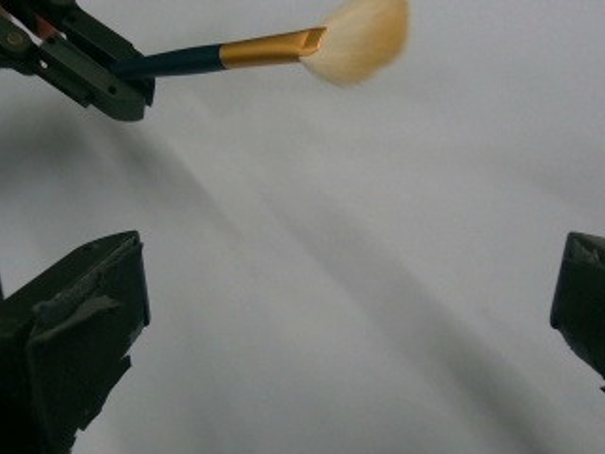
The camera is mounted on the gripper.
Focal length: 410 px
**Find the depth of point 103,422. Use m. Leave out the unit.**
0.187

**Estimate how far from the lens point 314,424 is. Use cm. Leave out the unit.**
15.7

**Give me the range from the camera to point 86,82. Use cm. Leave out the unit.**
15.8

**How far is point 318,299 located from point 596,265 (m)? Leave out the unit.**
0.117

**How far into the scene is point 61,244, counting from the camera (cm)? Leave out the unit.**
24.7

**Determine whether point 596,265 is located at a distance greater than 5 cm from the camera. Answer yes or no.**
yes

